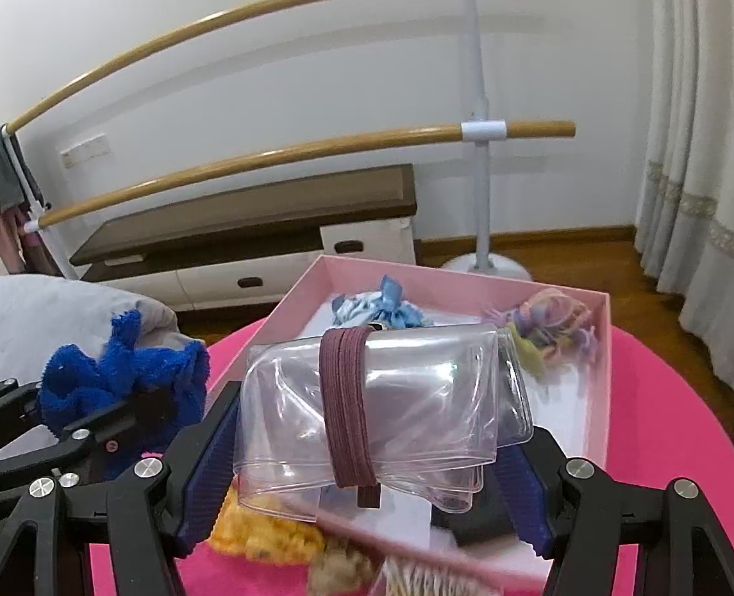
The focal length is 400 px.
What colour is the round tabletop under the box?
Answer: The tabletop is bright pink.
Please report the distance between the lens and pixel (140, 151).
Answer: ~1.49 m
Need to know how much deeper pixel (312, 218) is than the pale blue scrunchie at pixel (379, 308).
Answer: ~0.98 m
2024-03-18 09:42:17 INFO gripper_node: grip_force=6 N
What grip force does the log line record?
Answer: The log line records a grip force of 6 N.
Hey, which is nearer the camera, pixel (131, 111) or pixel (431, 297)?
Answer: Pixel (431, 297)
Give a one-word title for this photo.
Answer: Tidying
What is the Euclidean distance between the pale blue scrunchie at pixel (379, 308) and pixel (140, 151)?
Answer: ~1.70 m
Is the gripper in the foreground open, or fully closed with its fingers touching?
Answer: Open, around an object
